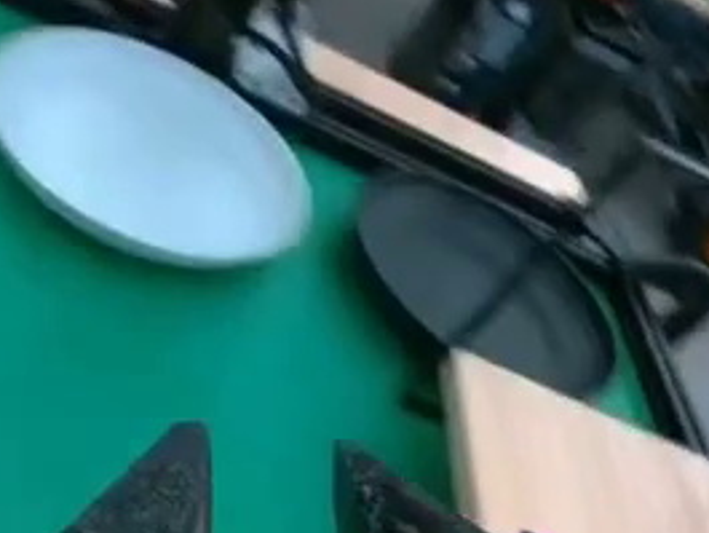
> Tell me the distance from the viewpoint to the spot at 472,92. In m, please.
2.767 m
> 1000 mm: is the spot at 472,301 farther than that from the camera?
no
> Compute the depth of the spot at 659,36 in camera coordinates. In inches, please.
135.3 in
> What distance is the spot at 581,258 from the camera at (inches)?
27.0 in
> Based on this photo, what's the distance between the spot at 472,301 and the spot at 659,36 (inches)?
124.0 in
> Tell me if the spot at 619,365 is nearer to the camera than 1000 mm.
yes
